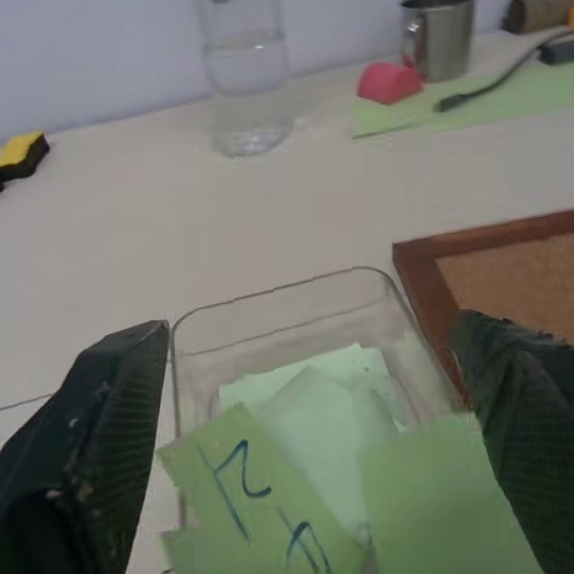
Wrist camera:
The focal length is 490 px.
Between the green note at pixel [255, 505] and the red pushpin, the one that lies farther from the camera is the red pushpin.
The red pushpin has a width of 6 centimeters.
